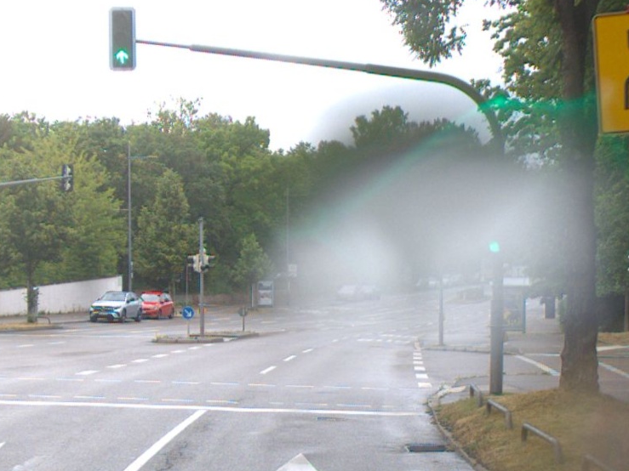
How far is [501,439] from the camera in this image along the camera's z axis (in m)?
14.3

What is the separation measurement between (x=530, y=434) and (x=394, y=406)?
7.29m

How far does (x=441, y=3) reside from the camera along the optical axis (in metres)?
21.0

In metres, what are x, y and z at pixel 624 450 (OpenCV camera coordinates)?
(2.53, 1.68, 11.23)

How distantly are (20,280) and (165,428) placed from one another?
63637 mm

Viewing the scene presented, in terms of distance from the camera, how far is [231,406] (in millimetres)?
20449

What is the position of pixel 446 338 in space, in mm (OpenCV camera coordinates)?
(4724, 3546, 49267)

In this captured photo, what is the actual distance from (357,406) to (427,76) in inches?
218

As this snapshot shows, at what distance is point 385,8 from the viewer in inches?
843

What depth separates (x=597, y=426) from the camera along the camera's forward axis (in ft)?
47.3

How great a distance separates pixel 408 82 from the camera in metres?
23.2

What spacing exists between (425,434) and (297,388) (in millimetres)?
8128

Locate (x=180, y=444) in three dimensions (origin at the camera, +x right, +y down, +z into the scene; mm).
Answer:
(-1473, 2201, 15055)

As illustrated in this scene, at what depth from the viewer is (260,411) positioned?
64.8ft

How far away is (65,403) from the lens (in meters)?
20.2

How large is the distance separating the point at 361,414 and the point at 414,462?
18.1ft

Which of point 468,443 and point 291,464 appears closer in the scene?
point 291,464

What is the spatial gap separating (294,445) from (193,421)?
298cm

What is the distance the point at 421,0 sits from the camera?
2144 cm
